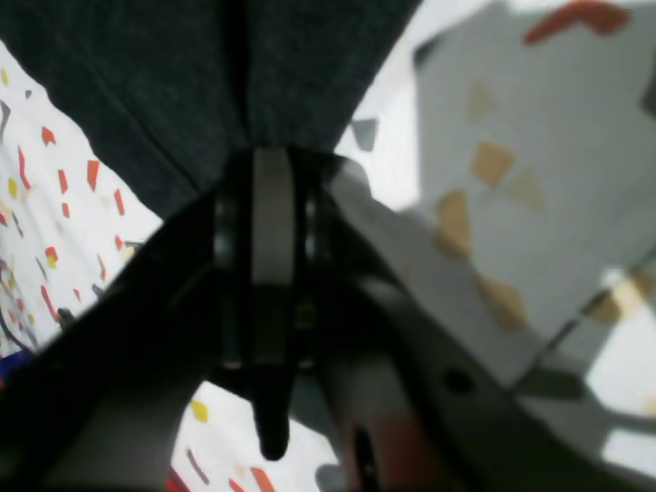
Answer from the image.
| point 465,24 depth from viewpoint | 93 mm. |
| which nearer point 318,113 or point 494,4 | Point 494,4. |
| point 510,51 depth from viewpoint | 91 mm. |
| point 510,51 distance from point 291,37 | 49 mm. |
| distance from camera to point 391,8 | 98 mm. |
